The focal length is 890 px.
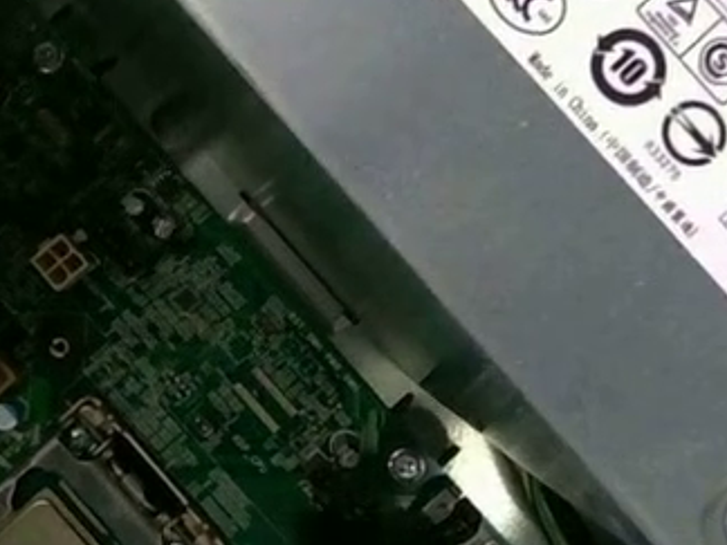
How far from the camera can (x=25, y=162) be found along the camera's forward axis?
0.21 m

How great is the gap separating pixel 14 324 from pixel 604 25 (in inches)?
6.72

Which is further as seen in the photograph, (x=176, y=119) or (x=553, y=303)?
(x=176, y=119)

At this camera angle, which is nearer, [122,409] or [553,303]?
[553,303]

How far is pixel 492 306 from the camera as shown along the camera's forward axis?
79 millimetres

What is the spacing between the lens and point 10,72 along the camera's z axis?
0.21 meters

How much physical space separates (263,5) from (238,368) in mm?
151

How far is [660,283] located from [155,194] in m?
0.15

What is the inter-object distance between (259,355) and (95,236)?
0.05 meters

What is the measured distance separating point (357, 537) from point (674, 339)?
0.507 ft

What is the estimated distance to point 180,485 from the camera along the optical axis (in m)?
0.21

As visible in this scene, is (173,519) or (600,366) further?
(173,519)

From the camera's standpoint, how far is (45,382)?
0.689ft

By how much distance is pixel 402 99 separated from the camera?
0.08 metres

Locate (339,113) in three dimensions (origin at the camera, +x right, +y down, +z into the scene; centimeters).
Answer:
(-0.2, -1.4, 7.7)

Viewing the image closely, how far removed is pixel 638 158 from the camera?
80mm

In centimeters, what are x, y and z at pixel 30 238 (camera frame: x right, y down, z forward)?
(-8.1, -0.8, 21.0)

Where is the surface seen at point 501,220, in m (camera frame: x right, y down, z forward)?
(0.012, -0.005, 0.079)

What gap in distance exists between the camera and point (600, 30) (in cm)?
8.0

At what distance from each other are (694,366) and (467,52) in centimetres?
3.4

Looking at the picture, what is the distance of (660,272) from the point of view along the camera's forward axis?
0.265ft
